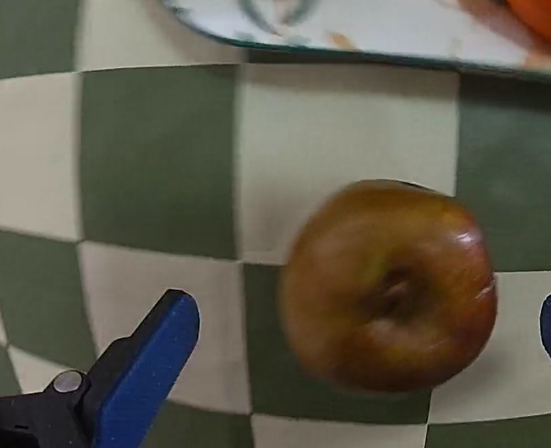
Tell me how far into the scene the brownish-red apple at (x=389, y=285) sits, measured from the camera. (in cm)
9.9 centimetres
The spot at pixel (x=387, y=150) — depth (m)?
0.142 metres
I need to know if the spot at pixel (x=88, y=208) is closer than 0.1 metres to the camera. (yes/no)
no
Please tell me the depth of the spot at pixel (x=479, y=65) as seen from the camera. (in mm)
107 millimetres
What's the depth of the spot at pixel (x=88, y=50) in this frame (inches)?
6.3 inches
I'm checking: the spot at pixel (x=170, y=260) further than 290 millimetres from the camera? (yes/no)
no
